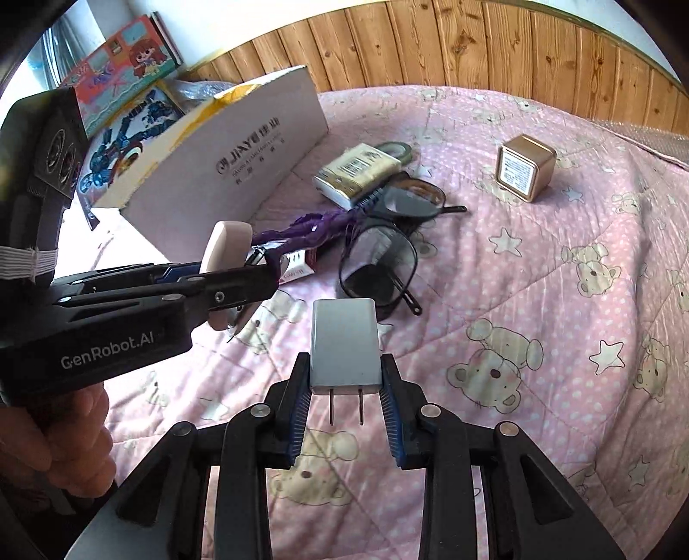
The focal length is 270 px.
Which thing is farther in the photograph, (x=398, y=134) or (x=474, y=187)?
(x=398, y=134)

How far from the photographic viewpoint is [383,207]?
0.199m

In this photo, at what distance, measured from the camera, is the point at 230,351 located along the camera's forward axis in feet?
0.637

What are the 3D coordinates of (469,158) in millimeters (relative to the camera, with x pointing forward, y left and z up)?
(249, -142, 151)

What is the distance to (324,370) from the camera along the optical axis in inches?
4.24

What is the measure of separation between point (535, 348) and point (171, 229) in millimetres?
305

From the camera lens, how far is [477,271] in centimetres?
17.9

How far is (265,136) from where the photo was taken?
261mm

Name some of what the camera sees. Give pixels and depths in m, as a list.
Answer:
- grey two-pronged plug charger [346, 343]: 0.114 m
- pink teddy-print bed quilt [538, 302]: 0.152 m

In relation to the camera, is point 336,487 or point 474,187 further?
point 474,187

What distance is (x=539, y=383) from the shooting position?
12.7 cm

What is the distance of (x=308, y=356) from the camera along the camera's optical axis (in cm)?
11.5

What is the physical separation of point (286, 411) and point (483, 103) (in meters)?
0.511

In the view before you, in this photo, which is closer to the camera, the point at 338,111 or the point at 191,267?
the point at 191,267

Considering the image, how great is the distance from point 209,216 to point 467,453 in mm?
274

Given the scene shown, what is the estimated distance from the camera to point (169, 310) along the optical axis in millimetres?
68

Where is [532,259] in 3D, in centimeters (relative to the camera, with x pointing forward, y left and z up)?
(17.0, -14.8, 2.5)

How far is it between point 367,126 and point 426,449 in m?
0.404
